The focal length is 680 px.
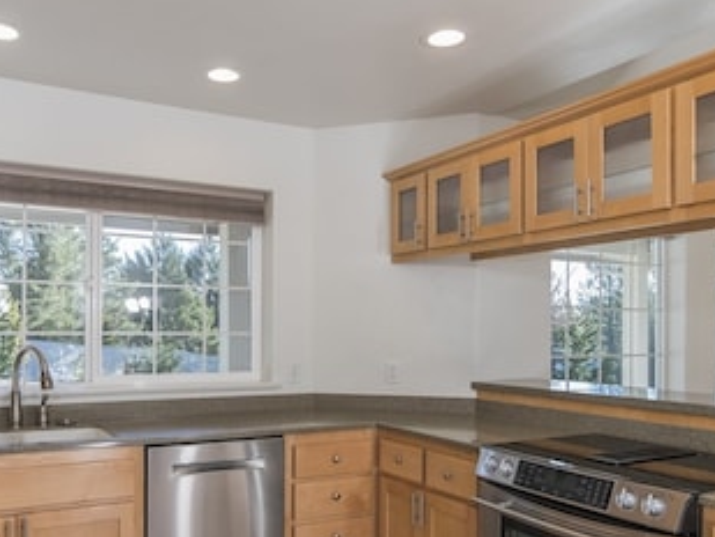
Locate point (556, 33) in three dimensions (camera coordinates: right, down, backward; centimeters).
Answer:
(74, -88, -280)

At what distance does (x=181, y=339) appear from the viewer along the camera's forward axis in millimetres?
3486

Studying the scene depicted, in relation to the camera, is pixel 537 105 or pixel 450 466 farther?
pixel 537 105

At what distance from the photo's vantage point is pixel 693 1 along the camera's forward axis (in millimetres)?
2568

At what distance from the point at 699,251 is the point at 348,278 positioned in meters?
2.59

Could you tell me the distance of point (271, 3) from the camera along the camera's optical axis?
2464mm

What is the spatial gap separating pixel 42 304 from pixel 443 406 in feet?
6.82

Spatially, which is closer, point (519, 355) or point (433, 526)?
point (433, 526)

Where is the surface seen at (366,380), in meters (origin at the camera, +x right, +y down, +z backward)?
(0.04, 0.63, -3.70)

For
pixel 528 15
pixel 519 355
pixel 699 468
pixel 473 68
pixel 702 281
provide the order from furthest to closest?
pixel 702 281 > pixel 519 355 > pixel 473 68 > pixel 528 15 > pixel 699 468

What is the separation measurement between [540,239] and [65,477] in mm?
2092

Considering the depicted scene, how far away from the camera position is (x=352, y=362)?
3721mm

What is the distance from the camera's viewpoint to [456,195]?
3.30 m

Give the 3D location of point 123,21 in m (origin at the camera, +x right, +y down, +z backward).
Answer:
(-0.88, -0.91, -2.54)

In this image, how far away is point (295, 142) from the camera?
3854 millimetres

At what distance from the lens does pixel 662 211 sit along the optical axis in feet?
7.96

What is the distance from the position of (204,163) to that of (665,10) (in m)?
2.11

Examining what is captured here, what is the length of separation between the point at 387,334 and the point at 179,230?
4.09 ft

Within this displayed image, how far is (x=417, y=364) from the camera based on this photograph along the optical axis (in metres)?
3.63

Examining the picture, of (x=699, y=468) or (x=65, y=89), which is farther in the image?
(x=65, y=89)

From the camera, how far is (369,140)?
12.6 feet

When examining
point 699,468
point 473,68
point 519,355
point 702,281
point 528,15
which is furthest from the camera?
point 702,281

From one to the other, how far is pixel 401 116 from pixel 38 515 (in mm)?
2623
